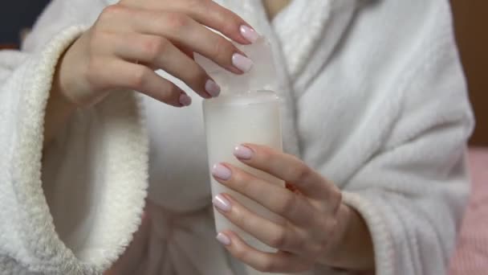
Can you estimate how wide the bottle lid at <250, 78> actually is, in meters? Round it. approx. 0.05 meters
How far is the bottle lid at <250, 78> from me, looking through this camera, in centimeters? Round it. approx. 71 centimeters
